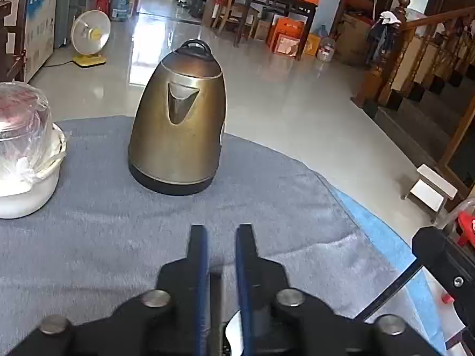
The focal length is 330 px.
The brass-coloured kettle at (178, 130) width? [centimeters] 13.7 cm
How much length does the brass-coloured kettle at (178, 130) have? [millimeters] 245 mm
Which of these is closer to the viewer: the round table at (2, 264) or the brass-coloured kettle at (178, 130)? the round table
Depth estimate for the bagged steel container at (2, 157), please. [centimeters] 33.2 cm
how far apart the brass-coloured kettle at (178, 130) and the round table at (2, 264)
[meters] 0.307 m
